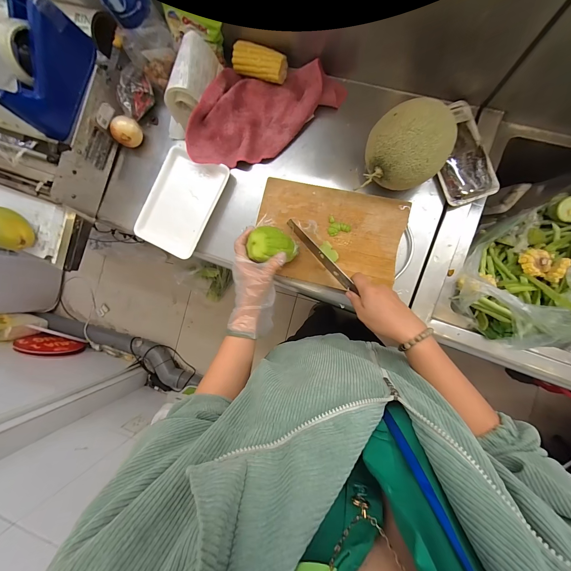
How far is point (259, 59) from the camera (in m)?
0.502
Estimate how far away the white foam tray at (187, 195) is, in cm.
57.0
